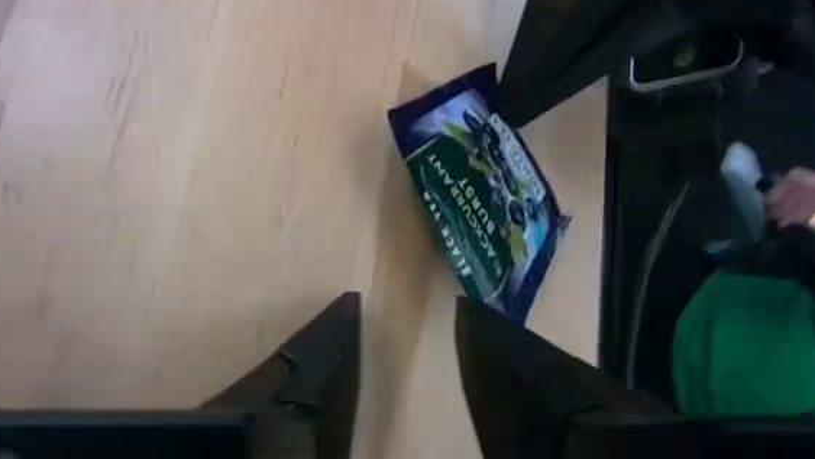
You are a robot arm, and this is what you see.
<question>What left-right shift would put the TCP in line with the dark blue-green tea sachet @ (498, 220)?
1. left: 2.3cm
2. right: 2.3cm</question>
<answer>2. right: 2.3cm</answer>
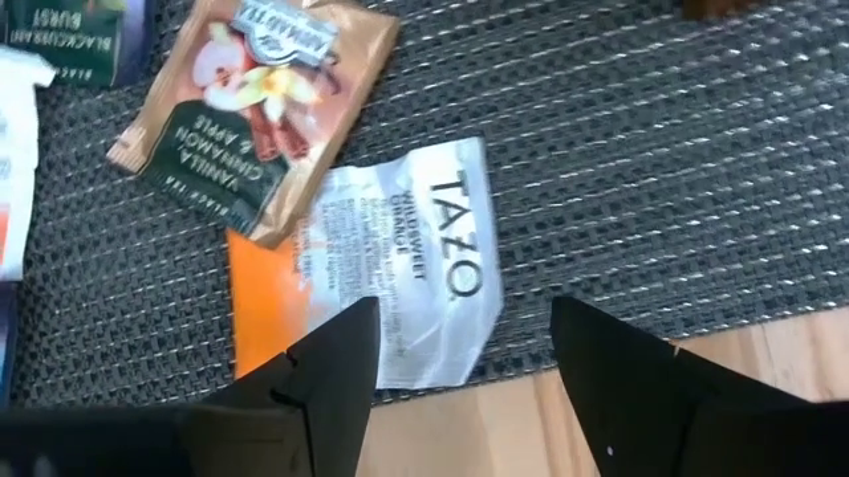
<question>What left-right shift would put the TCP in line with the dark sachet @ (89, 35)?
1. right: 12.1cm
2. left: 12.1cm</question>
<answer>2. left: 12.1cm</answer>
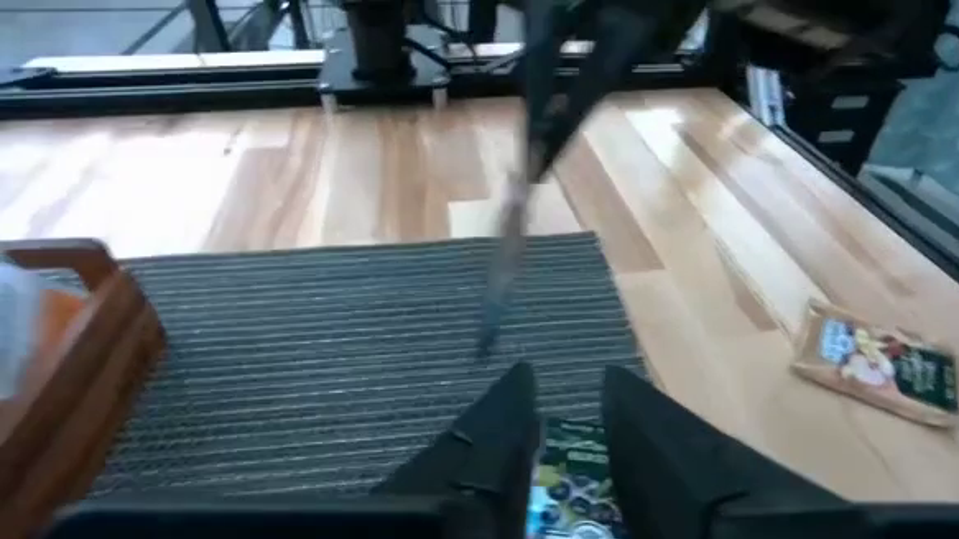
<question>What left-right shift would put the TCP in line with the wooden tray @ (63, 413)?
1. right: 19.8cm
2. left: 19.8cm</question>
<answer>2. left: 19.8cm</answer>
